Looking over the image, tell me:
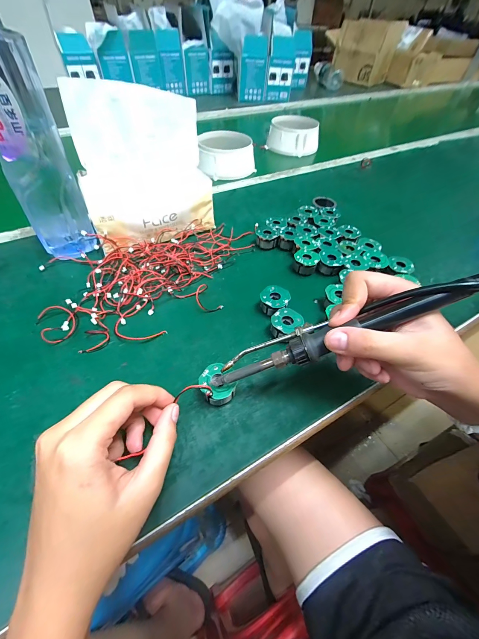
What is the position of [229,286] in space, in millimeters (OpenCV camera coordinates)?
(-12, -41, 326)

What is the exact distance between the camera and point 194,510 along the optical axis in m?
0.18

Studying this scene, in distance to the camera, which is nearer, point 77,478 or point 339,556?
point 77,478

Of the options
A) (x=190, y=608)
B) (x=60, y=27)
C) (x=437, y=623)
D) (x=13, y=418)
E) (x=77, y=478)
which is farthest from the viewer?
(x=60, y=27)

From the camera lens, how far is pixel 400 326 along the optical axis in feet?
0.59

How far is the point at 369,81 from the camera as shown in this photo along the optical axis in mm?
1191

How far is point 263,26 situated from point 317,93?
476 mm

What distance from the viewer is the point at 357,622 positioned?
0.27 metres

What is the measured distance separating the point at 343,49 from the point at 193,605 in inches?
77.55

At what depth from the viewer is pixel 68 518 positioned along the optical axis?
13.1cm

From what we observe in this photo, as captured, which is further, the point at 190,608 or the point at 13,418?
the point at 190,608

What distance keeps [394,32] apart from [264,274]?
4.907ft

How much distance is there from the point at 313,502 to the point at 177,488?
0.798 ft

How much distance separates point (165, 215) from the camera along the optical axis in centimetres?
34.2

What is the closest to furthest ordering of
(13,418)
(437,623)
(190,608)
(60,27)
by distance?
(13,418) → (437,623) → (190,608) → (60,27)

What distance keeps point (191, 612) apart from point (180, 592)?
41mm

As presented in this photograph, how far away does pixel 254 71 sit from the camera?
0.86m

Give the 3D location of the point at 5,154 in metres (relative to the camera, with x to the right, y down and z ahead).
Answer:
(-0.218, -0.154, 0.244)

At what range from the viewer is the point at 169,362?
25.3 cm

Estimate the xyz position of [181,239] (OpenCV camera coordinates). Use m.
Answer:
(-0.079, -0.110, 0.359)

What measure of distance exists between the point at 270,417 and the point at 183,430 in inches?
2.85

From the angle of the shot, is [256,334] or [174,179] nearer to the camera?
[256,334]

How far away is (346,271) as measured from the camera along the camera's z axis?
1.049 feet
